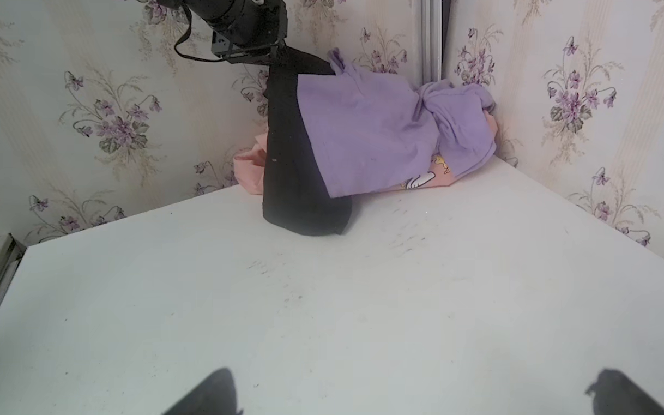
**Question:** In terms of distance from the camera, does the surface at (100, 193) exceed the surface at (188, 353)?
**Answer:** yes

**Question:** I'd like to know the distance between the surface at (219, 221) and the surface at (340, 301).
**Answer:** 0.255 metres

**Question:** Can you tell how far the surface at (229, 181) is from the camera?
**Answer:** 0.744 metres

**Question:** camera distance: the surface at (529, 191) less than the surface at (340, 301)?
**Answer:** no

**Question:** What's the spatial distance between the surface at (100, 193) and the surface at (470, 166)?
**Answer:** 0.596 metres

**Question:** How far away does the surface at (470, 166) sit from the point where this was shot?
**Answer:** 0.558 metres

